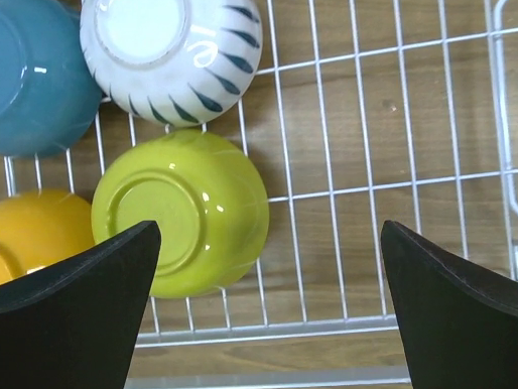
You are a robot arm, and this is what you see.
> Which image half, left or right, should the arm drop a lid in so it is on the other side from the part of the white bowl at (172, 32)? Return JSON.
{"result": "right"}
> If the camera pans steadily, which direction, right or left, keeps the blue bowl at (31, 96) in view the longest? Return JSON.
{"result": "left"}
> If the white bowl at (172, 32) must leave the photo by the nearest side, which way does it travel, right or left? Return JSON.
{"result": "left"}
